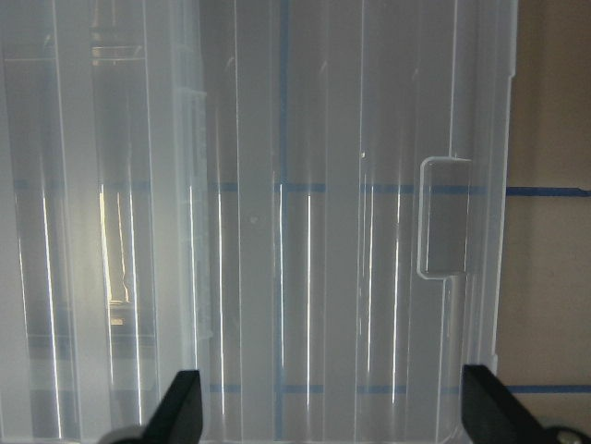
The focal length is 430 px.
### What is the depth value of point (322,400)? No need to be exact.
0.51 m or so.

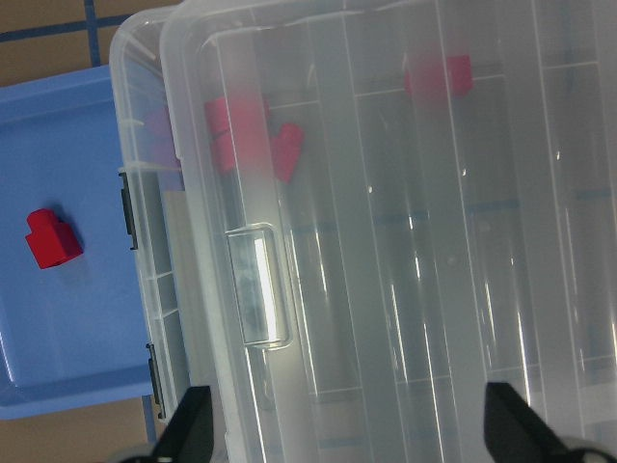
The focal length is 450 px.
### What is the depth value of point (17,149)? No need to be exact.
0.47 m or so.

